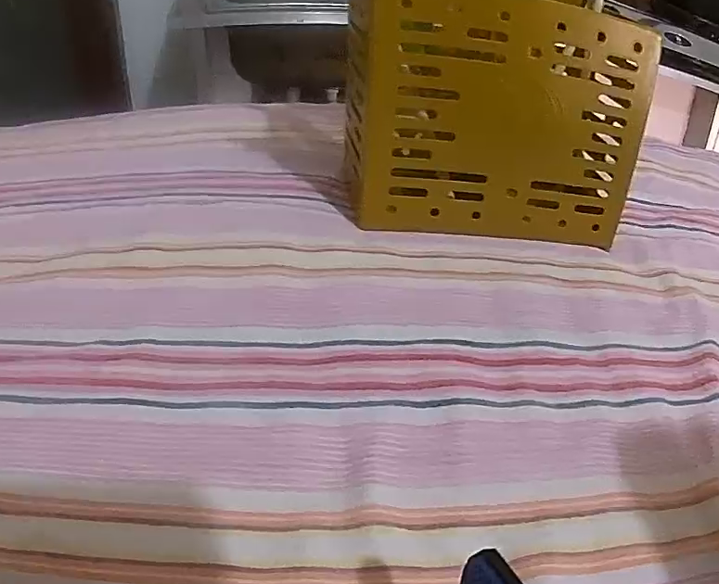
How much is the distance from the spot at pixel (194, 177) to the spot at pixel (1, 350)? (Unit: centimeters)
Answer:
15.9cm
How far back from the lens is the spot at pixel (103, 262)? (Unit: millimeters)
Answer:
245mm
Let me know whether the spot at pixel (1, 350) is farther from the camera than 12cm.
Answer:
yes
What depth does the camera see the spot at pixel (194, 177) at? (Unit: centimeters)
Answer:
31.8cm
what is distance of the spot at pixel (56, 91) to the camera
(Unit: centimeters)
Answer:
137.7cm
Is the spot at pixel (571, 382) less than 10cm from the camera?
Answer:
no
